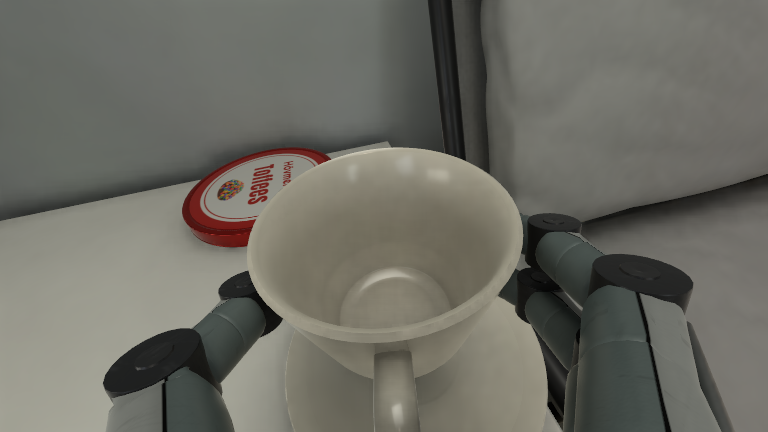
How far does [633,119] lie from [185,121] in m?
0.505

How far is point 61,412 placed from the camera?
0.189 m

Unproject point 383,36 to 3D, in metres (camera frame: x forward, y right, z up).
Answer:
(0.373, -0.001, 0.235)

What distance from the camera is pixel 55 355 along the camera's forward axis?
8.72 inches

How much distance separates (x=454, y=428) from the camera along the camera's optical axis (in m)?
0.155

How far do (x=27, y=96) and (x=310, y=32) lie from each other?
329 mm

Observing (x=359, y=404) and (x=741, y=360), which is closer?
(x=359, y=404)

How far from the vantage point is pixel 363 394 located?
0.568 feet

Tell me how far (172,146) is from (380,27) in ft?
1.062

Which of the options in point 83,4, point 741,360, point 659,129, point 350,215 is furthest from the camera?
point 83,4

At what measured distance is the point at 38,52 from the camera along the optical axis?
0.996 feet

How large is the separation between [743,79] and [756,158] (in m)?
0.097

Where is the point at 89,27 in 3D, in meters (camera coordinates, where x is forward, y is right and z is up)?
(0.301, -0.312, 0.200)

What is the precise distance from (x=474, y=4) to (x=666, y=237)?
0.325m

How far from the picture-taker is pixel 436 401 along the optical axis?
16.7cm

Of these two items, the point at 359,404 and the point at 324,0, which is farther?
the point at 324,0

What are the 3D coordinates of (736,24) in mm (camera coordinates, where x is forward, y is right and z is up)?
(248, 308, 167)

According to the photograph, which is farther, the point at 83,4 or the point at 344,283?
the point at 83,4

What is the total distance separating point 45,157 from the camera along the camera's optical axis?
0.364 metres

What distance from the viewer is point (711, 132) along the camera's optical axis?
10.93 inches

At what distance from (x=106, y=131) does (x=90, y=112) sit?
0.081 ft

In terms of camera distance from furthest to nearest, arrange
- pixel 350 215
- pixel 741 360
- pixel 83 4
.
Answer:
1. pixel 83 4
2. pixel 741 360
3. pixel 350 215

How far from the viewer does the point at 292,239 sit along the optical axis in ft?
0.408
